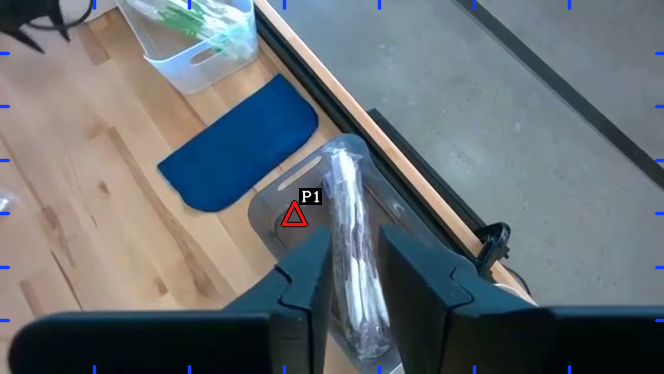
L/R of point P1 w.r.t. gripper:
Left
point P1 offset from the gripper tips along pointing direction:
0.26 meters
